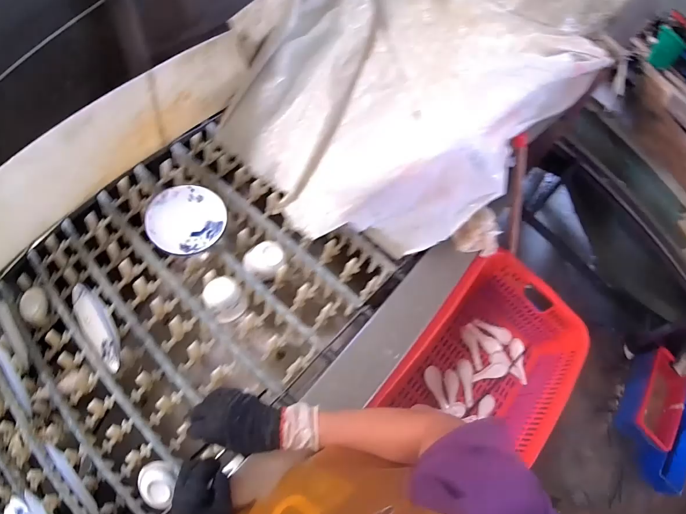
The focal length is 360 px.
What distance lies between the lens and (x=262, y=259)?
0.640 metres

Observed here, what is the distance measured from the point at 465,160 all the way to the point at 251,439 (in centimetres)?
49.7

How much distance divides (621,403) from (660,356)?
38.9 cm

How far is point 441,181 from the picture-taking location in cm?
55.4

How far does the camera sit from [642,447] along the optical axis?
1.227m

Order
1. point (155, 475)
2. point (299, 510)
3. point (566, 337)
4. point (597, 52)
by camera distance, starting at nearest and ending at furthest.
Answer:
point (299, 510), point (155, 475), point (597, 52), point (566, 337)

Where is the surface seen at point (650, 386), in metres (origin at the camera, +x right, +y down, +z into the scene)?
(1.722, 0.674, 1.325)

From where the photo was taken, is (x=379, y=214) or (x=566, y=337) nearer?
(x=379, y=214)

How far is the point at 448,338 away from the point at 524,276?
0.250 meters

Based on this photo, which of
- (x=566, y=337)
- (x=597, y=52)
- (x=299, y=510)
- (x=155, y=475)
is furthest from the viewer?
(x=566, y=337)

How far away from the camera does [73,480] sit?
313mm

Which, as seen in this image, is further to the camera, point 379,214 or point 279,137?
point 279,137

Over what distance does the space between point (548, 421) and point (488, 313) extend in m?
0.332

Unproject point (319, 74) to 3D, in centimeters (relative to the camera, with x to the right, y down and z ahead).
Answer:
(-5.2, -40.5, 71.5)

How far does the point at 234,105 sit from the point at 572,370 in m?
1.003

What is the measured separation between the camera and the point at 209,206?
64.8 centimetres

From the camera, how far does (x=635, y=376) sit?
1459 millimetres

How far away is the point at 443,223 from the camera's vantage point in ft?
2.031

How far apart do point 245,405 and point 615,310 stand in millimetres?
2235

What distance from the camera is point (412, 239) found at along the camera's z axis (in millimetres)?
647

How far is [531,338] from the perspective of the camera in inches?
32.97

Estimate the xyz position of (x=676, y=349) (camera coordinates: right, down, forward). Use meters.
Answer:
(2.105, 0.520, 1.441)

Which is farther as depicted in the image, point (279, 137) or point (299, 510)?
point (279, 137)
